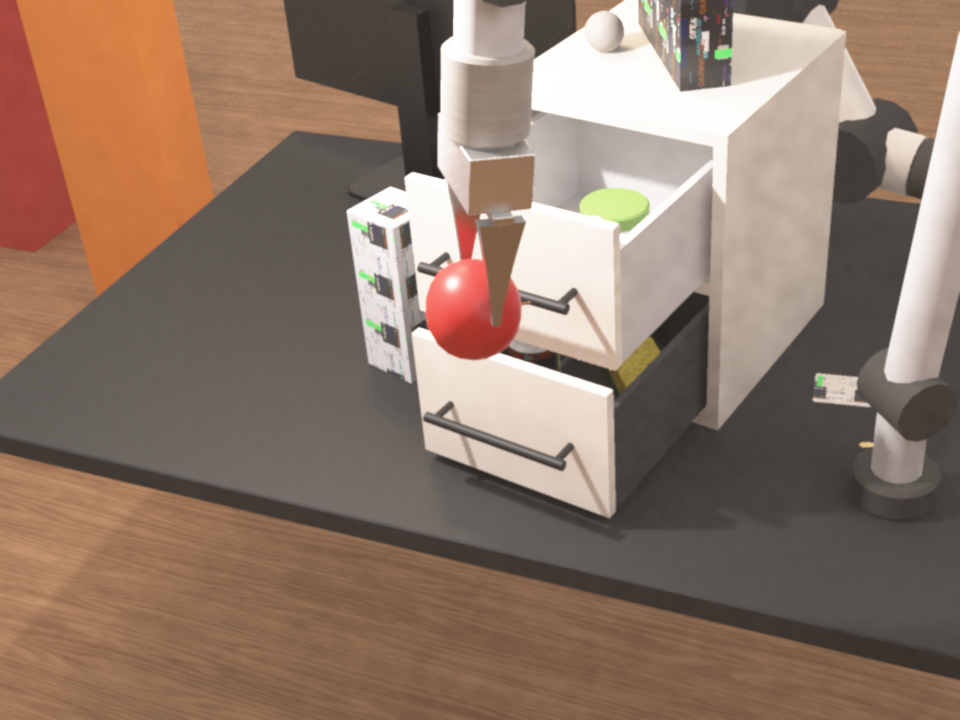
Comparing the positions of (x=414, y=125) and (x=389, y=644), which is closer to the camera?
(x=414, y=125)

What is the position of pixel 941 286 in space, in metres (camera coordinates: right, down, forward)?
(0.409, -0.065, 1.192)

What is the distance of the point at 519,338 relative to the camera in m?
1.300

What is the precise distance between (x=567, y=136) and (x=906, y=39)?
2.993 m

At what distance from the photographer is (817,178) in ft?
4.949

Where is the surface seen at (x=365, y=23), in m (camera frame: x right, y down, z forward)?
(-0.162, -0.476, 1.903)

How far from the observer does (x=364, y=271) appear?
1.532 meters

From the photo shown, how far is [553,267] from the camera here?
122.8 cm

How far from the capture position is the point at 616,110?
133.1 cm

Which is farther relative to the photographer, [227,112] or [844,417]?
[227,112]

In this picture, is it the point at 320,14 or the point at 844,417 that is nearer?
the point at 844,417

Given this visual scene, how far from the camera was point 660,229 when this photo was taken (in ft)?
4.106

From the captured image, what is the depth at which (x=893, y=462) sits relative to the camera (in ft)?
4.268

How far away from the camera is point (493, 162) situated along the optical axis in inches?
37.38

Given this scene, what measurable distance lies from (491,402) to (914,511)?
0.426m

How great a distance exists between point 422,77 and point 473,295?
886mm

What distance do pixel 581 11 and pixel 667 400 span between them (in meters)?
3.390

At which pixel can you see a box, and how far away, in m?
(387, 281), 1.511 m
